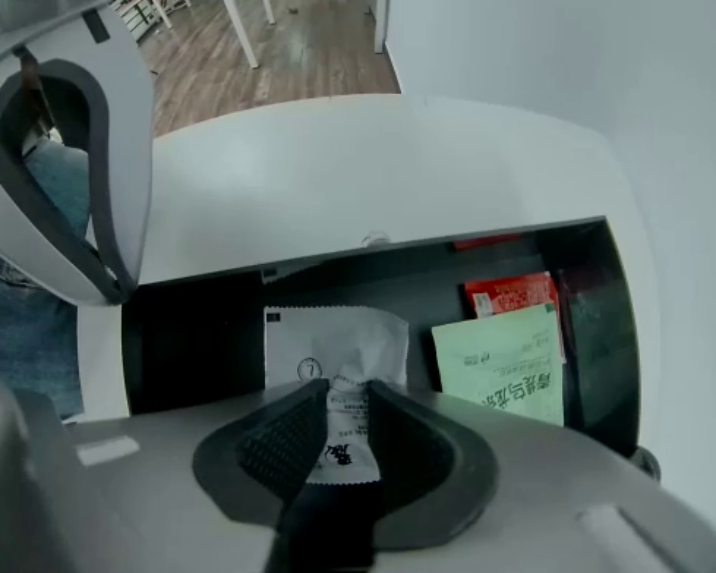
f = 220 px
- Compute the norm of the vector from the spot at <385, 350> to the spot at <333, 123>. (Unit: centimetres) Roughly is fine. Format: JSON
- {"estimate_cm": 17}
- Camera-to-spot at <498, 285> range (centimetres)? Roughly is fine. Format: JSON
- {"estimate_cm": 12}
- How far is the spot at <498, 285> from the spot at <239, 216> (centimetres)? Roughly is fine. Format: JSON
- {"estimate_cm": 17}
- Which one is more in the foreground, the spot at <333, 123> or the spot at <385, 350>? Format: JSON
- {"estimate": "spot at <385, 350>"}
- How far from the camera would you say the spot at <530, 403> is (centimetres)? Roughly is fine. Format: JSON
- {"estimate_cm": 10}
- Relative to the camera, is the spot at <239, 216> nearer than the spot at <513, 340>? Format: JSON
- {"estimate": false}
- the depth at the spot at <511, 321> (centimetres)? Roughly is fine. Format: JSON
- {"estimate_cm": 11}
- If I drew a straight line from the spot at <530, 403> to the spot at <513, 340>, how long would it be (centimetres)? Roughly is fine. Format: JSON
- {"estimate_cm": 4}
